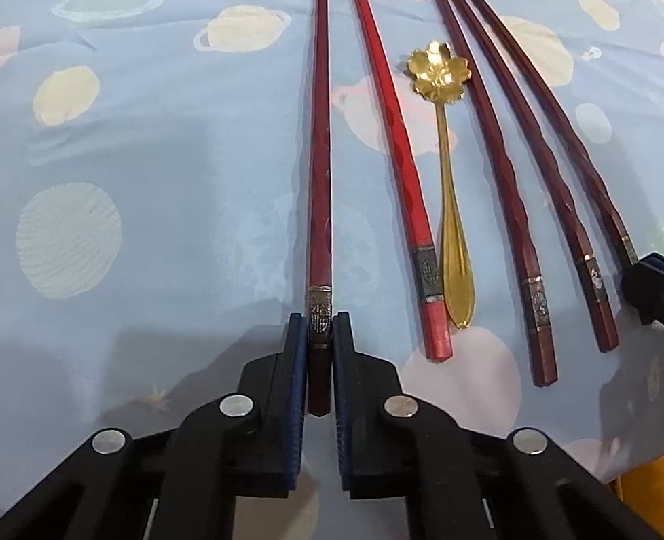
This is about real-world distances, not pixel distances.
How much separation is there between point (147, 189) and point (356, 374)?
0.105 metres

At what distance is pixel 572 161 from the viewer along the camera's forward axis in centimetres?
16.3

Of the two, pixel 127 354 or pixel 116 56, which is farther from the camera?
pixel 116 56

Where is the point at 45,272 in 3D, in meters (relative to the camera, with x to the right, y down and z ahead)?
(-0.108, 0.004, 0.131)

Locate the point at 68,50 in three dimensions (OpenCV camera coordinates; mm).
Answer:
(-132, -105, 156)

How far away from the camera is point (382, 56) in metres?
0.164

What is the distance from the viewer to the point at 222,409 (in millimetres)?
75

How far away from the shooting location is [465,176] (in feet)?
0.512

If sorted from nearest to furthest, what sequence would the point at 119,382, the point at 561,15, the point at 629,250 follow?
the point at 119,382 → the point at 629,250 → the point at 561,15

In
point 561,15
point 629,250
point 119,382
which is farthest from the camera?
point 561,15

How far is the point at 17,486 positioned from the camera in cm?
11.0

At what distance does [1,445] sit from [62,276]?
2.96 inches

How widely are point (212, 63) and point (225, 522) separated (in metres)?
0.169

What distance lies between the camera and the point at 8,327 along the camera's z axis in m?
0.125

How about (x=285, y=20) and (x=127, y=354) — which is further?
(x=285, y=20)

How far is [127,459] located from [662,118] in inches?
11.32

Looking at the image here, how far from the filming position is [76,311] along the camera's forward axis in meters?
0.130

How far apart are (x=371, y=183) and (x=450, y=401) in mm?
84

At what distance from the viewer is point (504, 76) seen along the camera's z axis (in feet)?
0.553

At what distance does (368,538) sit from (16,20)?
12.10 inches

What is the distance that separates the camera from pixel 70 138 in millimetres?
145

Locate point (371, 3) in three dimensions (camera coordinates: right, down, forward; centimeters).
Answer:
(2.1, -13.2, 17.7)

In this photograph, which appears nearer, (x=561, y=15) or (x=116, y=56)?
(x=116, y=56)
